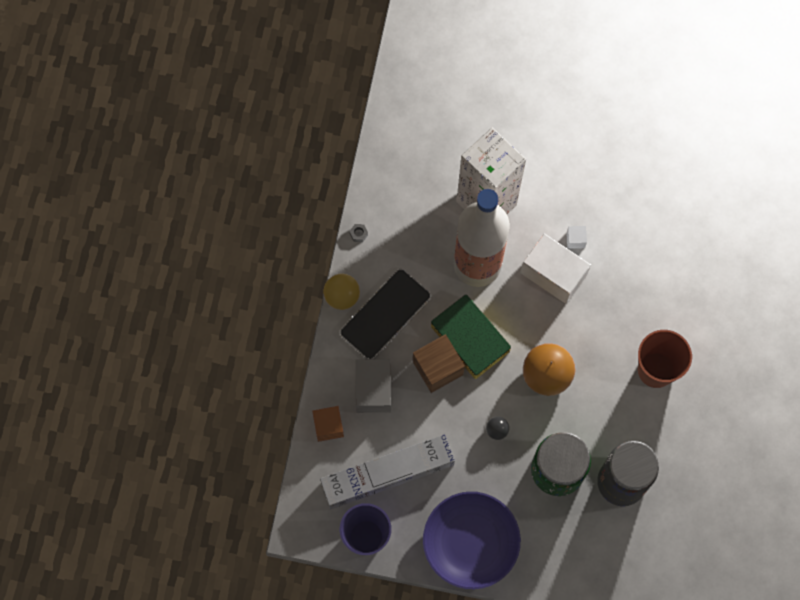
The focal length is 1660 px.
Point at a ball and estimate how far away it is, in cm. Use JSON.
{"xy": [341, 291], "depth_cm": 256.3}
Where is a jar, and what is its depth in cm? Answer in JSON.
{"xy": [560, 464], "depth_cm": 244.8}
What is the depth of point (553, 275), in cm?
257.1
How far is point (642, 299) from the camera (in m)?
2.62
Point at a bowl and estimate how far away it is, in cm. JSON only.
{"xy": [471, 540], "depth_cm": 250.7}
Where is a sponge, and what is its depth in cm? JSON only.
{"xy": [471, 336], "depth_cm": 257.1}
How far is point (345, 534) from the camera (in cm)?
246.3
